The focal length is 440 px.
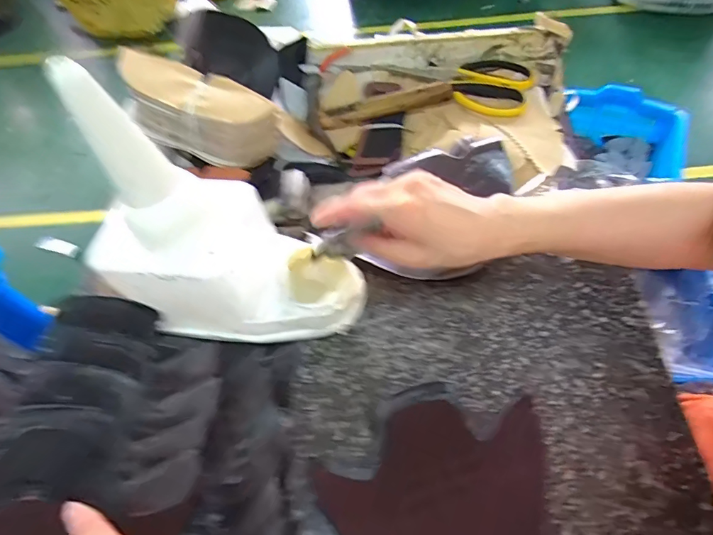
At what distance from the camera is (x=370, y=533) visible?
0.35m

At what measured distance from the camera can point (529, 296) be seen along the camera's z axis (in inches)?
17.23

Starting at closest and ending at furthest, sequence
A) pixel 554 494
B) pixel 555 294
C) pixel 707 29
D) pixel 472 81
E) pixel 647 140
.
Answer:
pixel 554 494 < pixel 555 294 < pixel 472 81 < pixel 647 140 < pixel 707 29

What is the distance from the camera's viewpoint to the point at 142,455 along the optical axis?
1.234 ft

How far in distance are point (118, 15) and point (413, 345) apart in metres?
1.99

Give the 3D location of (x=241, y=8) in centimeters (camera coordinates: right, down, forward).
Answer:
(-49.3, -112.9, 197.0)

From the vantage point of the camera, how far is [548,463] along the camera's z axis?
35.6 centimetres

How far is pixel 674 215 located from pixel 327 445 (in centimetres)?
34.7

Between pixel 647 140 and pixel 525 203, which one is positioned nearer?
pixel 525 203

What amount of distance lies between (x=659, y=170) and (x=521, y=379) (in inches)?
52.21

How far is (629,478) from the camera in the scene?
33.9 cm

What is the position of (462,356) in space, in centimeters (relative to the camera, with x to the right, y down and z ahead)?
(10.2, 8.5, 41.6)

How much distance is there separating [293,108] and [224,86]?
0.12m

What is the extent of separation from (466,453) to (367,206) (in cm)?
22.2

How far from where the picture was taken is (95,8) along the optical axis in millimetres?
1784

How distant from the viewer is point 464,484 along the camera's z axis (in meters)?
0.36

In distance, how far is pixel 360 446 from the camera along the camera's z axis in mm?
388

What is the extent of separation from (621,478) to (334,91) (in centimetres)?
54.2

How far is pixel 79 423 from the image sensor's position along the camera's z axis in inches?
14.15

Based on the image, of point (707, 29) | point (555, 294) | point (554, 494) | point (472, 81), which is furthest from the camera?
point (707, 29)

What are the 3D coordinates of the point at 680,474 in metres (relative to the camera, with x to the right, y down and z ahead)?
(0.258, 0.165, 0.335)

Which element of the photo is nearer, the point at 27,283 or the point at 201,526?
the point at 201,526
